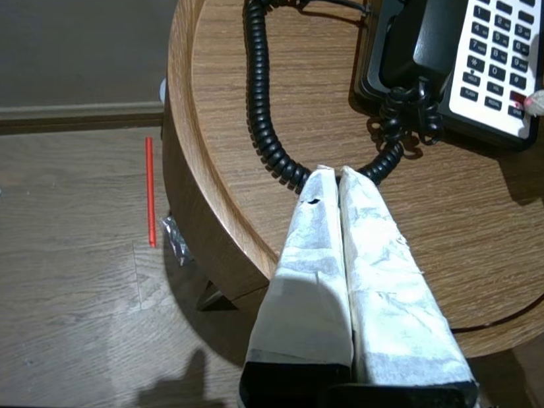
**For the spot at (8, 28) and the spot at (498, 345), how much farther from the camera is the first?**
Around 317 mm, I think.

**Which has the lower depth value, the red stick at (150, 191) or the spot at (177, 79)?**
Going with the spot at (177, 79).

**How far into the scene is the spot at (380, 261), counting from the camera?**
Somewhere near 91 mm.

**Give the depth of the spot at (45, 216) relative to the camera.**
The depth is 863 mm.

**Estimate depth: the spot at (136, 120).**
937 mm.

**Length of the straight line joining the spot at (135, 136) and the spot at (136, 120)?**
About 50 mm.

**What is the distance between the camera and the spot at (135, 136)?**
Around 976 mm.

